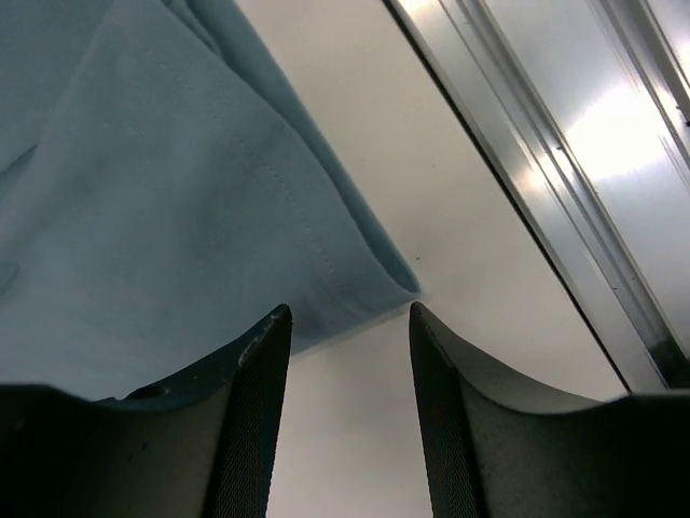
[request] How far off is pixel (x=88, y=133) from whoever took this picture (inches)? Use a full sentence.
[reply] Measured from the camera, pixel (x=88, y=133) is 6.4 in away.
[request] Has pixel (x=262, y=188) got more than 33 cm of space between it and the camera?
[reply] no
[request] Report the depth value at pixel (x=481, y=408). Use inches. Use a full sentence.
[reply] The estimated depth of pixel (x=481, y=408) from the camera is 2.6 in.
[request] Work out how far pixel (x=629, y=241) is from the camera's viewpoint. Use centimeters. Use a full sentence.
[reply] In this image, the depth of pixel (x=629, y=241) is roughly 12.5 cm.
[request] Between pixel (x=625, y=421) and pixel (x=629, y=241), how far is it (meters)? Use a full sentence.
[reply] A straight line from pixel (x=629, y=241) to pixel (x=625, y=421) would be 0.109 m long.
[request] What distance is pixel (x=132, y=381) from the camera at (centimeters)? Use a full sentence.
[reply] In this image, the depth of pixel (x=132, y=381) is roughly 21.9 cm.
